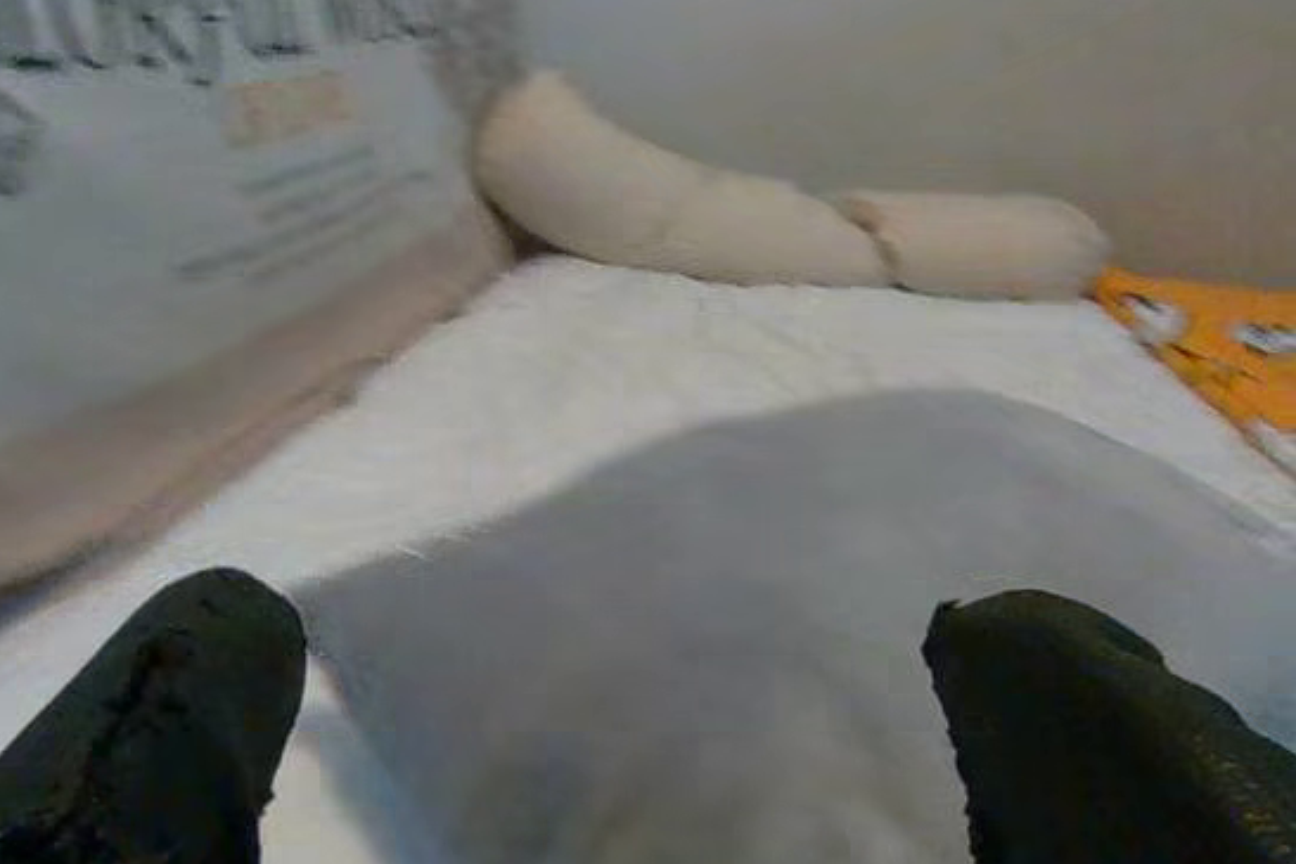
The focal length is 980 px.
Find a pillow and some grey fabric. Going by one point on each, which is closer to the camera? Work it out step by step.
Pillow: pixel (1055, 235), depth ≈ 104.6 cm
Grey fabric: pixel (645, 694), depth ≈ 26.2 cm
Compare the depths: 26.2 < 104.6
Answer: grey fabric
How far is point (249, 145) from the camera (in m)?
0.688
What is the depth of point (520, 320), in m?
0.922
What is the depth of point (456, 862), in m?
0.283
